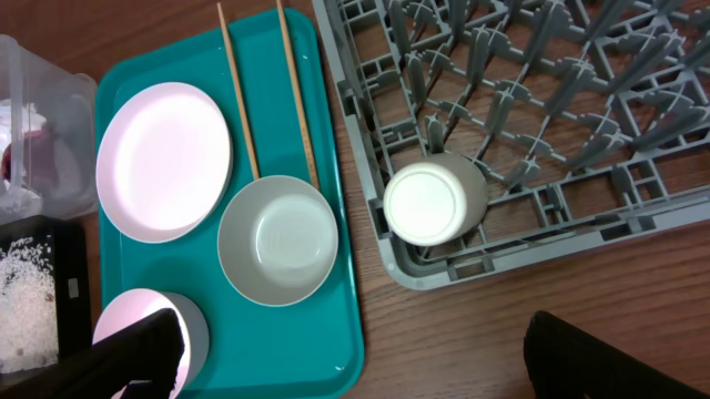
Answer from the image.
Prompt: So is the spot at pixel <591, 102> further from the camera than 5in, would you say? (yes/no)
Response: yes

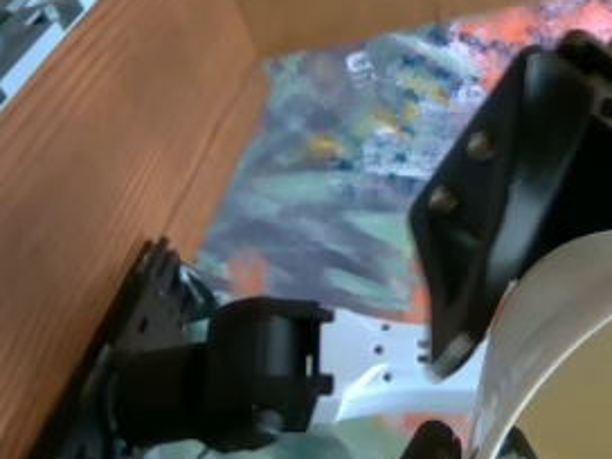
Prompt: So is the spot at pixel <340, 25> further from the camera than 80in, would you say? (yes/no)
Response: no

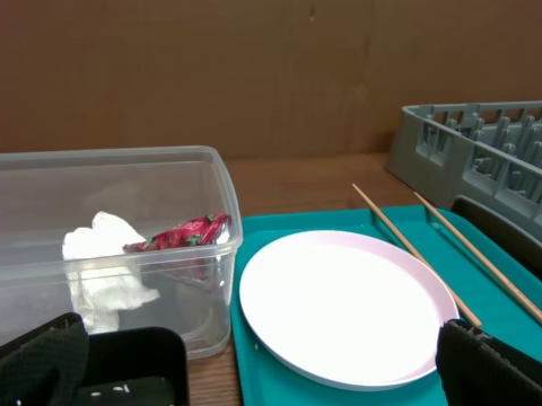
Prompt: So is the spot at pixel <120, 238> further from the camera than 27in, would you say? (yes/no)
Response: no

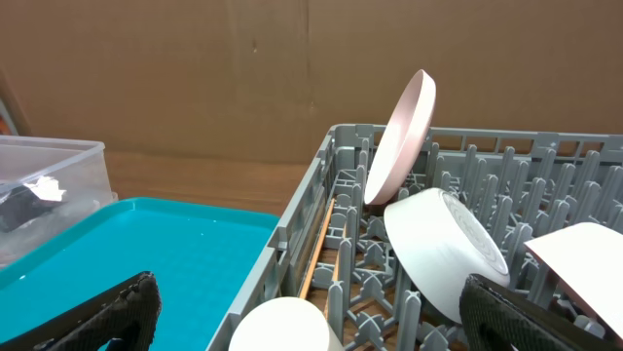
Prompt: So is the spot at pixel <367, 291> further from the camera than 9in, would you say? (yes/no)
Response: yes

